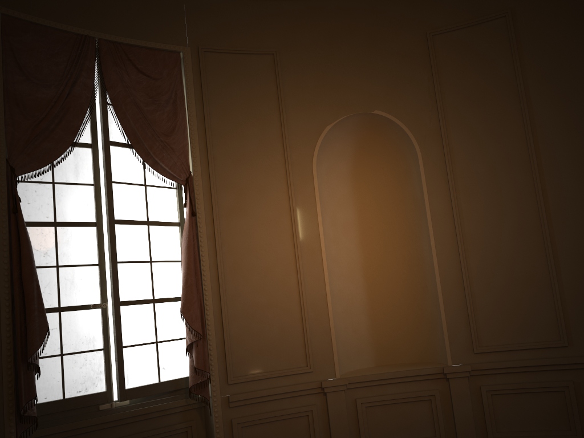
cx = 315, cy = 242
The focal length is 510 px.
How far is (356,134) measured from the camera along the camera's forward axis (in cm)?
474

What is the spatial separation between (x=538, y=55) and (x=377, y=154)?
1.58m

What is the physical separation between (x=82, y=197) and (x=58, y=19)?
1319 mm

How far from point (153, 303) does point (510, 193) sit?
3.02 metres

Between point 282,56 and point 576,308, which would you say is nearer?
point 576,308

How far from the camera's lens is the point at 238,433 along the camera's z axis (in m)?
3.91

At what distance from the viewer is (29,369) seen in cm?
313

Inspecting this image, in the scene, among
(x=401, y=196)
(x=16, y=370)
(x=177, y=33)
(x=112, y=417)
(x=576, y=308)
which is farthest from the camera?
(x=401, y=196)

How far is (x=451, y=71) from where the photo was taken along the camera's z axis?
441 cm

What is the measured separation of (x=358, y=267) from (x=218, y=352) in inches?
60.5

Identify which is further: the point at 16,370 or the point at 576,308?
the point at 576,308

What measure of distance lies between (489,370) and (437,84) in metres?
2.46

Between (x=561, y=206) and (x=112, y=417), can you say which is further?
(x=561, y=206)

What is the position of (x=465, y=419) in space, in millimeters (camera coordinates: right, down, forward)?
(1203, 1423, 4062)

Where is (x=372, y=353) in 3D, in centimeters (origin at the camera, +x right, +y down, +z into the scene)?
(52, 102, 465)

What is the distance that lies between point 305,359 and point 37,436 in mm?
1970

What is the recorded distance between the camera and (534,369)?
399 cm

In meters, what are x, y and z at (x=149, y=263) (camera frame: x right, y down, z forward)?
(-1.31, 0.16, 3.99)

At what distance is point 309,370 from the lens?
4.13 m

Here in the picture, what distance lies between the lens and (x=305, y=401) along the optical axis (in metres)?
4.11

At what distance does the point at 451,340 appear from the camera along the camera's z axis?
419 cm

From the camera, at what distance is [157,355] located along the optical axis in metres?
3.90

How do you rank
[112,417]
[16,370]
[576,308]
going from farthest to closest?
1. [576,308]
2. [112,417]
3. [16,370]
